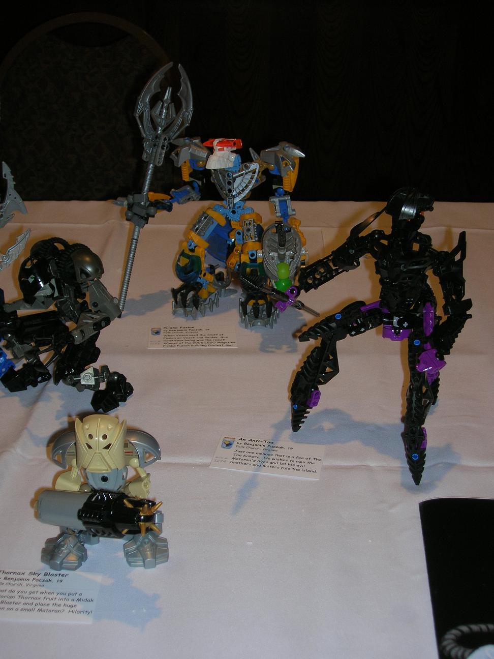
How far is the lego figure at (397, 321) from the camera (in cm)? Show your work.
Edges: (407, 190), (416, 485)
Real size ≈ 23.2 cm
Size in the image = √((416 − 407)² + (485 − 190)²) = 295 px
Focal length ≈ 950 px
Distance = focal length × real size / size in the image = 950 × 23.2 / 295 = 74.7 cm
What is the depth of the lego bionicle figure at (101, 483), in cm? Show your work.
Edges: (76, 417), (76, 570)
Real size ≈ 10.5 cm
Size in the image = 570 − 417 = 153 px
Distance = focal length × real size / size in the image = 950 × 10.5 / 153 = 65.2 cm
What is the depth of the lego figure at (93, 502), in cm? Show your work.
Edges: (75, 417), (75, 570)
Real size ≈ 10.5 cm
Size in the image = 570 − 417 = 153 px
Distance = focal length × real size / size in the image = 950 × 10.5 / 153 = 65.2 cm
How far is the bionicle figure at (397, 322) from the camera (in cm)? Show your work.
Edges: (403, 190), (418, 484)
Real size ≈ 23.1 cm
Size in the image = √((418 − 403)² + (484 − 190)²) = 294 px
Distance = focal length × real size / size in the image = 950 × 23.1 / 294 = 74.6 cm
